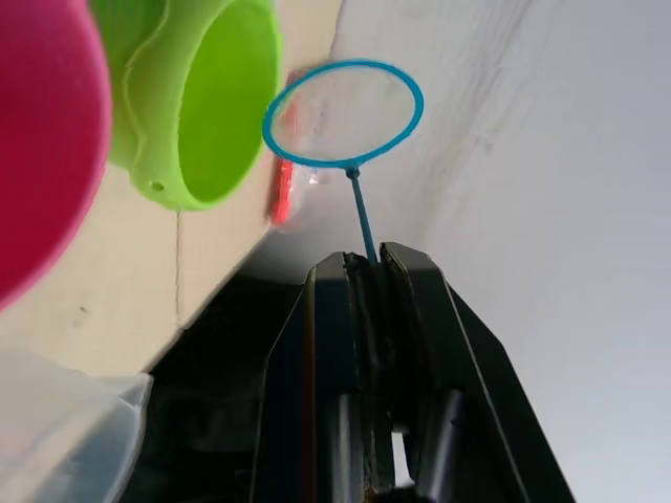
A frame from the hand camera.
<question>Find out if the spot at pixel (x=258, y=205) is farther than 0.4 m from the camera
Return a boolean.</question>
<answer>true</answer>
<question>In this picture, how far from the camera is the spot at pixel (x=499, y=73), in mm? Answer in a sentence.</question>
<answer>The estimated depth of the spot at pixel (x=499, y=73) from the camera is 626 mm.</answer>
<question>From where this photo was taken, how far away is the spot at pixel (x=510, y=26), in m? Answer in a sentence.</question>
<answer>The estimated depth of the spot at pixel (x=510, y=26) from the camera is 0.592 m.</answer>
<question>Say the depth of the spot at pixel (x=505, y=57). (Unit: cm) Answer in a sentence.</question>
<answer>The camera is separated from the spot at pixel (x=505, y=57) by 61.3 cm.</answer>
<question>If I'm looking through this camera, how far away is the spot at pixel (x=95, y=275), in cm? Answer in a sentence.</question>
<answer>The spot at pixel (x=95, y=275) appears at a camera distance of 28.7 cm.</answer>
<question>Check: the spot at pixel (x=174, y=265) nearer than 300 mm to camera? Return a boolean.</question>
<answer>false</answer>
